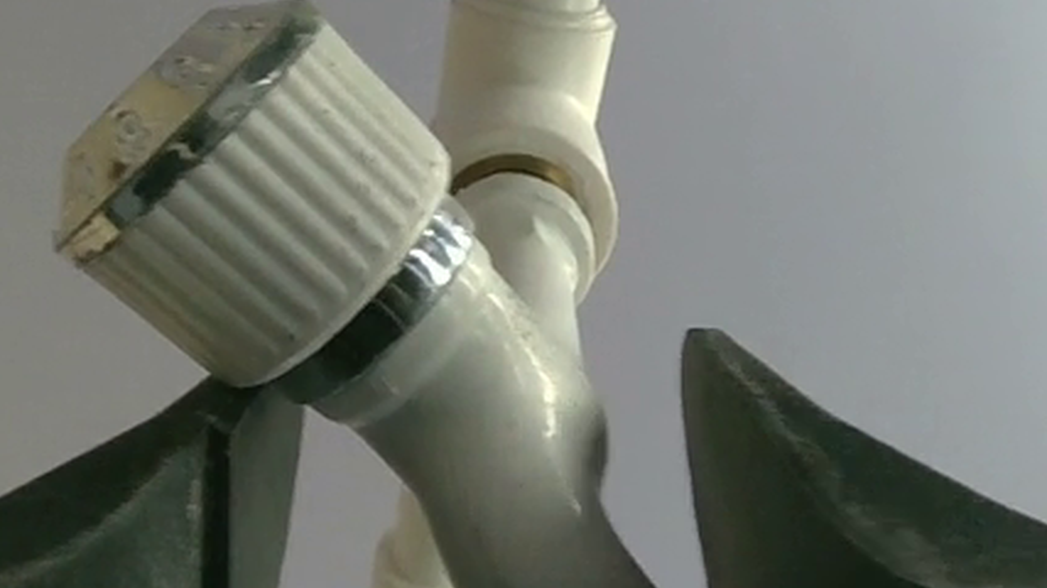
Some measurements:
Operator: To keep a tool well away from the white faucet, on which side of the ribbed round knob should it wait, right or left in the image? Format: JSON
Robot: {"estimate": "left"}
Operator: Is the x-value of the ribbed round knob larger than that of the white faucet in the image? Format: JSON
Robot: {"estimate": "no"}
